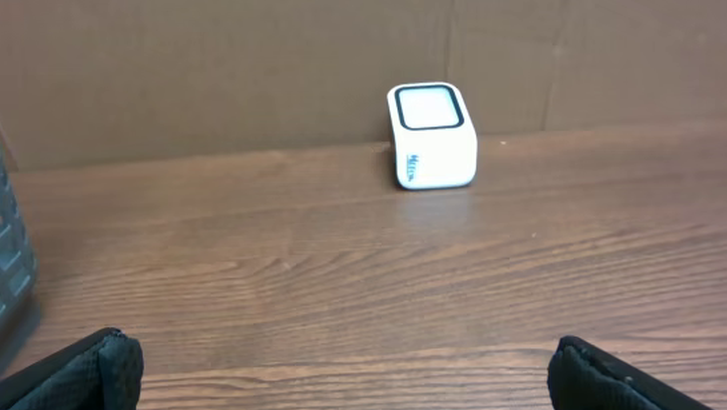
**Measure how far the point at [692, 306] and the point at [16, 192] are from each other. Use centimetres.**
approximately 72.1cm

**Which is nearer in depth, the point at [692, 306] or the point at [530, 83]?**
the point at [692, 306]

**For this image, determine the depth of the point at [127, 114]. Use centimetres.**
approximately 59.3cm

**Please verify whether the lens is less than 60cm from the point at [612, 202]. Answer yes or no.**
yes

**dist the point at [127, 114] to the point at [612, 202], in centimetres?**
approximately 61.6cm

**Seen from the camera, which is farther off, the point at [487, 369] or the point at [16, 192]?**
the point at [16, 192]

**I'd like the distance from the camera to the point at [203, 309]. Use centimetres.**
approximately 34.1cm

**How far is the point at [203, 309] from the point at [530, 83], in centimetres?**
approximately 51.7cm

